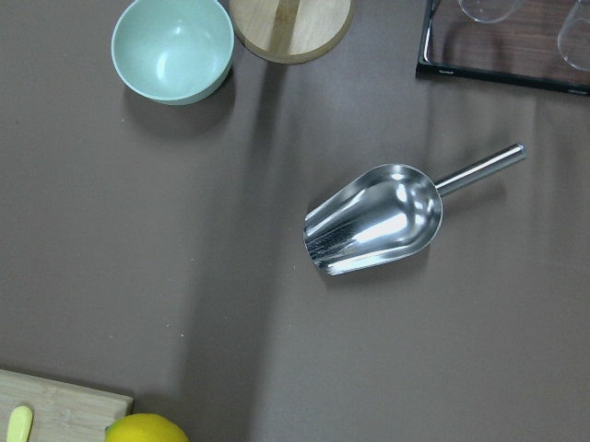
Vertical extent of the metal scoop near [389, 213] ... 56 mm
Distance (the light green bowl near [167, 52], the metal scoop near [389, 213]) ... 322 mm
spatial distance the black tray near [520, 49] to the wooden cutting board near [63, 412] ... 641 mm
